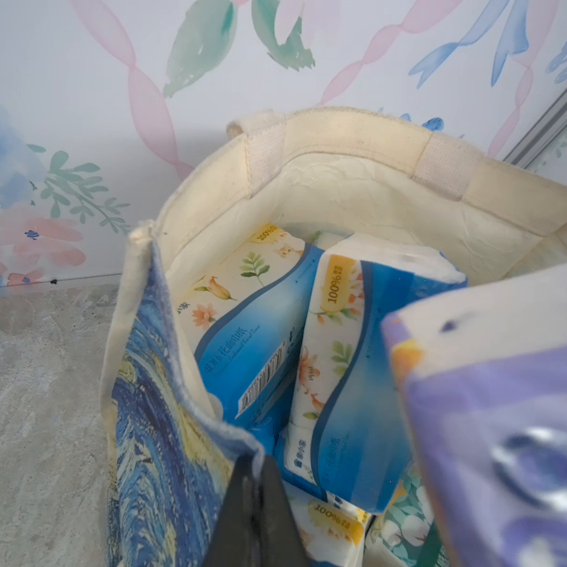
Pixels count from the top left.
Operator: Distance from the end of the fingers to the white barcode, please. Measure in centimeters.
Robot: 7.3 cm
